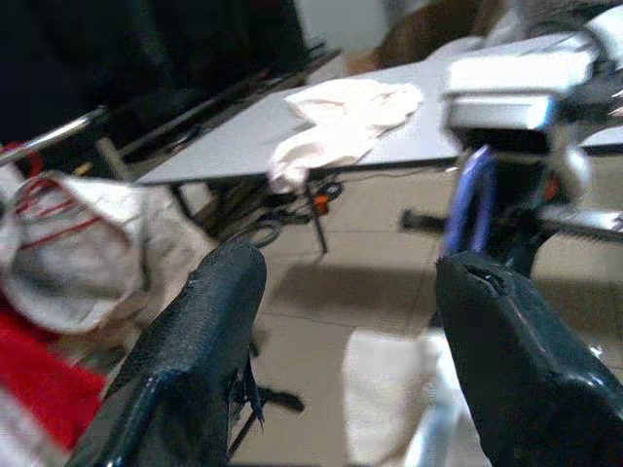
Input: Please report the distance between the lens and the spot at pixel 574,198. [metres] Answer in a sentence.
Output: Seen from the camera, the spot at pixel 574,198 lies at a depth of 0.174 metres.
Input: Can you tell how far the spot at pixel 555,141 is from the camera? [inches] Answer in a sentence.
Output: The spot at pixel 555,141 has a depth from the camera of 6.0 inches.
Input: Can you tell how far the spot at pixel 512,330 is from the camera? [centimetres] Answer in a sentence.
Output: From the viewpoint of this photo, the spot at pixel 512,330 is 6.6 centimetres away.
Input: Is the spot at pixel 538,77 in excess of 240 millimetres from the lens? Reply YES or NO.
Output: NO.
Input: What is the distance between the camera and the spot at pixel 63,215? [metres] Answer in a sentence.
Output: The distance between the lens and the spot at pixel 63,215 is 0.740 metres.
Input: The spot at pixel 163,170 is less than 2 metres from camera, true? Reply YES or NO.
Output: YES.
